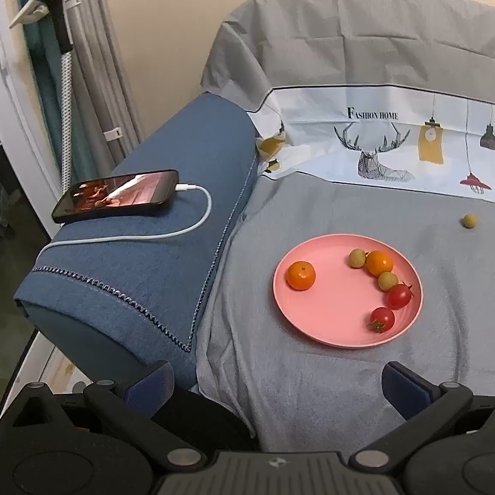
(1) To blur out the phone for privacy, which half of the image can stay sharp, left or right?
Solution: right
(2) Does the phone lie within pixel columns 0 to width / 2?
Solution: yes
